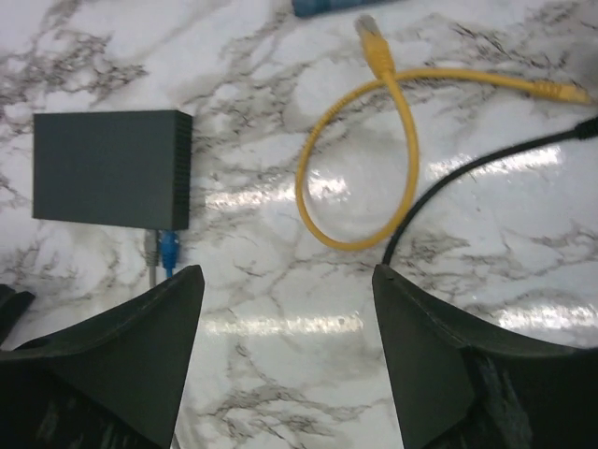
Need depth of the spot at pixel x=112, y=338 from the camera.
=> approximately 7.9 centimetres
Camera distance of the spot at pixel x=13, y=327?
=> approximately 39.7 centimetres
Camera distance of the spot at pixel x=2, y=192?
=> approximately 39.2 centimetres
